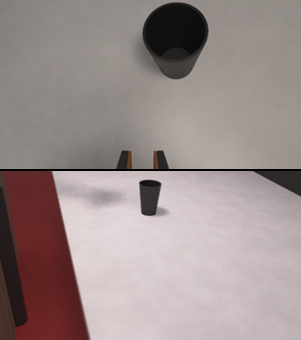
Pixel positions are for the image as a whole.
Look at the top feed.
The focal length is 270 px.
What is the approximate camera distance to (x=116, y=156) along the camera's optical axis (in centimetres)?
37.1

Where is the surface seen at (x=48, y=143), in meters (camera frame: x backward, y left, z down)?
(-0.385, 0.147, 0.085)

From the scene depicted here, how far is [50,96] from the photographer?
1.325ft

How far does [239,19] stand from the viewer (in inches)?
15.89

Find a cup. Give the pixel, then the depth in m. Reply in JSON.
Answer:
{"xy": [175, 38], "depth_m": 0.375}

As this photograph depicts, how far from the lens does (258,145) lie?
0.356 m

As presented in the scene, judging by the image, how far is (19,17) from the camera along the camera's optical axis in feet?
1.464

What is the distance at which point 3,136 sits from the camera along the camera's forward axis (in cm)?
39.5

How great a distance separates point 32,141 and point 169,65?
0.235 m

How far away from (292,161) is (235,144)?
0.227 ft

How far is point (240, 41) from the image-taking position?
0.395 m

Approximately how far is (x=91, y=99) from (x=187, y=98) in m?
0.138

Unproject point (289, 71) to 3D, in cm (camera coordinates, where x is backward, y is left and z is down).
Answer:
(-37.7, -18.4, -1.7)

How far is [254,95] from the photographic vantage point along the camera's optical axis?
0.373 metres

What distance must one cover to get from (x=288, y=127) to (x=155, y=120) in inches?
6.68
